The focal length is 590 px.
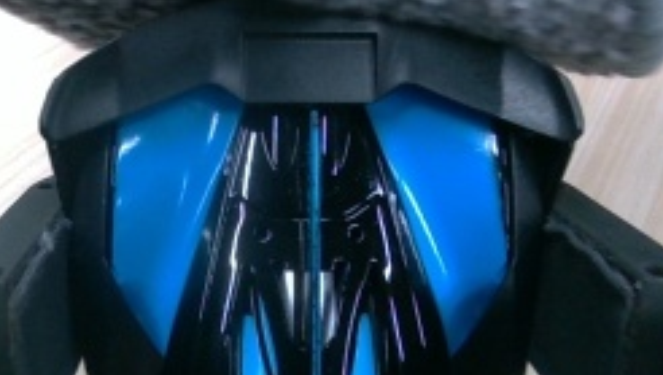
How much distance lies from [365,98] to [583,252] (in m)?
0.032

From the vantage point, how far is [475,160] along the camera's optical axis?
79mm

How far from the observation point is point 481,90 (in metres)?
0.076

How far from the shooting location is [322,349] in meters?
0.077

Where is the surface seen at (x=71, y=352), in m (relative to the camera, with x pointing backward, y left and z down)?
(-0.078, 0.036, 0.023)

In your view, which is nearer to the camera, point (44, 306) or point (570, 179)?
point (44, 306)

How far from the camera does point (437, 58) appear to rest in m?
0.076

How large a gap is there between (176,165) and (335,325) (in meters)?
0.029

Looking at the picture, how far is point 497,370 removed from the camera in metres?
0.081

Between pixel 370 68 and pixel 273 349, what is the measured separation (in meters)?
0.038

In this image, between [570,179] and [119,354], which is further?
[570,179]

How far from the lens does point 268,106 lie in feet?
0.248

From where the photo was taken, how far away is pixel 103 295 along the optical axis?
0.247 ft

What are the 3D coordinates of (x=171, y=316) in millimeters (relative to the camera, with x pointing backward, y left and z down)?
(-76, 21, 17)

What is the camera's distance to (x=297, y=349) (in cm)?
7.7

